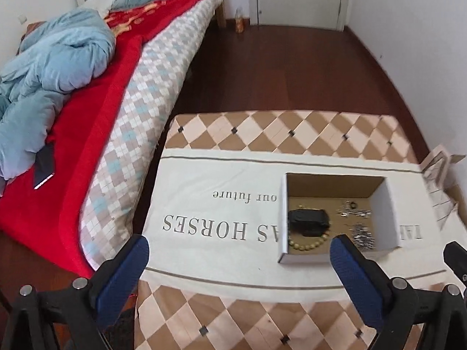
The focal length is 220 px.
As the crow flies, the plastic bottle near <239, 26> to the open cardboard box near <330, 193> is 191.0 centimetres.
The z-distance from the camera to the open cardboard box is 35.6 centimetres.
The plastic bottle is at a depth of 171.0 centimetres.
